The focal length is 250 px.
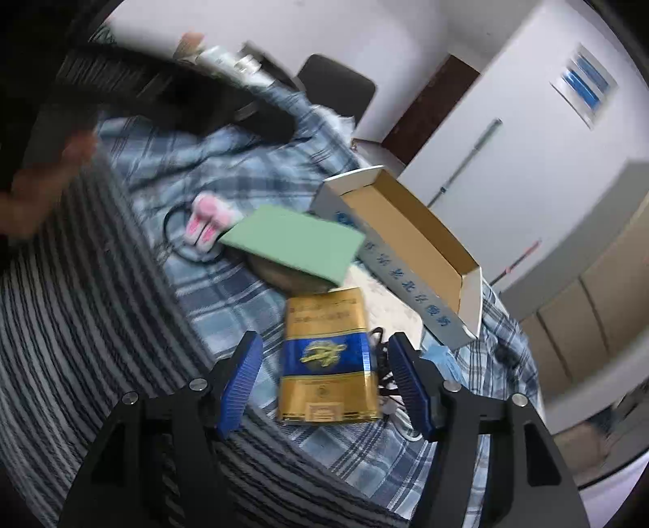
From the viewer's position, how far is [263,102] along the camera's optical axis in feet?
0.245

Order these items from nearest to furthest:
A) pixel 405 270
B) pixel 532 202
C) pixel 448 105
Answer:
1. pixel 405 270
2. pixel 532 202
3. pixel 448 105

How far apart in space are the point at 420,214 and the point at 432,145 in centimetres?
112.0

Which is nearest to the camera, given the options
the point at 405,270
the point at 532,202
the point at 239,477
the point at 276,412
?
the point at 239,477

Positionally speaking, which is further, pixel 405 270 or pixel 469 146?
pixel 469 146

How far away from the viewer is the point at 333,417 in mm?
121

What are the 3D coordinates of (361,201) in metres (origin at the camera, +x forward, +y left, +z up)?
(0.351, -0.056, 0.102)

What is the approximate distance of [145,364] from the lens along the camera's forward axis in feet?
0.296

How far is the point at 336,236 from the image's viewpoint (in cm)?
19.8

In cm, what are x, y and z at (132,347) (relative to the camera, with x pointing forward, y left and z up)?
(8.9, 9.1, -3.6)

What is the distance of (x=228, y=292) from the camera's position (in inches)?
6.57

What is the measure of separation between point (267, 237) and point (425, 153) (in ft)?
4.558

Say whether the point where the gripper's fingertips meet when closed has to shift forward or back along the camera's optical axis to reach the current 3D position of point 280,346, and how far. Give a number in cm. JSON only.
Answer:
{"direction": "forward", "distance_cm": 3.3}

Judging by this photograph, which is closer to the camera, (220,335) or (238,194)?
(220,335)

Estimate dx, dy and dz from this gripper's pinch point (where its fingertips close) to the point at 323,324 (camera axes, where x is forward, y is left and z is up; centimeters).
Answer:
(2.6, 0.1, 0.3)

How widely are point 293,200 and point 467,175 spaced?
1.278 meters

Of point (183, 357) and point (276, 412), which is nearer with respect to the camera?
point (183, 357)

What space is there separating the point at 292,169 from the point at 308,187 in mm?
35

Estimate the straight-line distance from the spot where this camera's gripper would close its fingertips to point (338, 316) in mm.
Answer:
30

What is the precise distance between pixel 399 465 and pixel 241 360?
0.156m

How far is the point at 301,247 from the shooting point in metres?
0.180

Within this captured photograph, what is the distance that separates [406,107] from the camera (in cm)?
326.5

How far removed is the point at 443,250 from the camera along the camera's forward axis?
384 millimetres

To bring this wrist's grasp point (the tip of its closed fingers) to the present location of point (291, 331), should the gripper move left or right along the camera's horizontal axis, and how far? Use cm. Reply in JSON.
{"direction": "left", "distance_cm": 2.2}

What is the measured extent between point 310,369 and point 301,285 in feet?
0.197

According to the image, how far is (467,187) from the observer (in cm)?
116.5

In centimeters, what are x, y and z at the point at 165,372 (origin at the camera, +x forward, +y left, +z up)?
(9.5, 7.5, -4.8)
